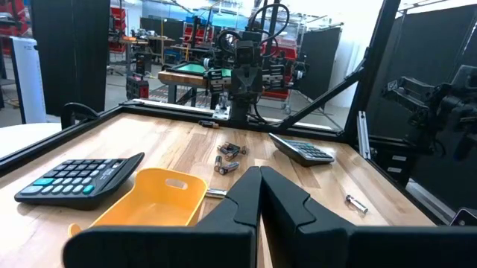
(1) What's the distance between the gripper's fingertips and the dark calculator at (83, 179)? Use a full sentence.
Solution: The gap from the gripper tips to the dark calculator at (83, 179) is around 13.8 in.
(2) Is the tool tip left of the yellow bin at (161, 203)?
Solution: no
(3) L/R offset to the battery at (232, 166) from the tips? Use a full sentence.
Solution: The arm's lateral step to align the jaws with the battery at (232, 166) is 1.1 in left.
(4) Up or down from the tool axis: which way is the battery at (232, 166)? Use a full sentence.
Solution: In the tool frame, pointing straight at the battery at (232, 166) requires the gripper to move down.
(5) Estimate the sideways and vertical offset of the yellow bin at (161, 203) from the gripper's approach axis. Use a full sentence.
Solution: The in-plane displacement from the gripper axis to the yellow bin at (161, 203) amounts to 5.1 in left and 6.4 in down.
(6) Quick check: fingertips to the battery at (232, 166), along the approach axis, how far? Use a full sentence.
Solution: The approach-axis offset between the TCP and the battery at (232, 166) is 14.3 in.
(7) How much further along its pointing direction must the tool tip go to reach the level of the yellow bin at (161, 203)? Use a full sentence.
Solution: Projected onto the approach axis, the distance from the fingertips to the yellow bin at (161, 203) comes to 8.2 in.
